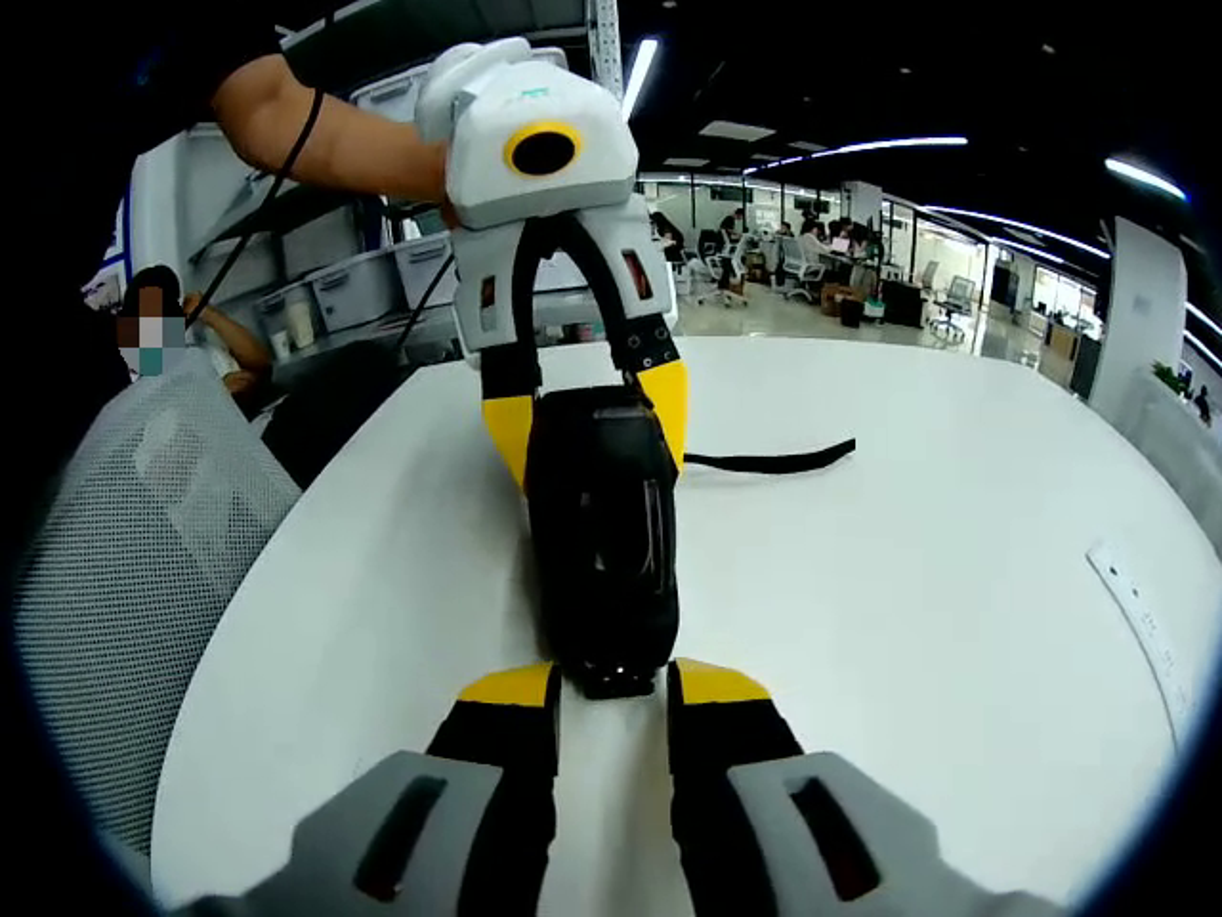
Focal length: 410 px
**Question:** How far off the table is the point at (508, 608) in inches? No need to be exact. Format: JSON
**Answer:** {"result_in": 0}

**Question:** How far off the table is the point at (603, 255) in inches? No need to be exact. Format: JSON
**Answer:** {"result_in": 5}

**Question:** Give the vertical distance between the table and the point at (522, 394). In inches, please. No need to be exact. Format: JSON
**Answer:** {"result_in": 3}

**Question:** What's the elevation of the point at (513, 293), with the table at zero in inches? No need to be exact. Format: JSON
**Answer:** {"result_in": 5}

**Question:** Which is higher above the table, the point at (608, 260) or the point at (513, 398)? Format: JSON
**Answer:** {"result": "point at (608, 260)"}

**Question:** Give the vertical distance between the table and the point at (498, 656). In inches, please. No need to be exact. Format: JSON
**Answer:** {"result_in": 0}

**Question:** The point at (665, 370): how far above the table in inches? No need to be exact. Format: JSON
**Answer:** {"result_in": 3}

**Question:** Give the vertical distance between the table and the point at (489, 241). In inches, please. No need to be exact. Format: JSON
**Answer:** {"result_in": 6}

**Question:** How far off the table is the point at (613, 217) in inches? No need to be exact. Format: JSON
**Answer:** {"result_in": 6}

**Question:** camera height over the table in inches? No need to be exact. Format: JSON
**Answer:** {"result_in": 5}

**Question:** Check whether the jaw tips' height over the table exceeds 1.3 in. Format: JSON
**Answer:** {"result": false}

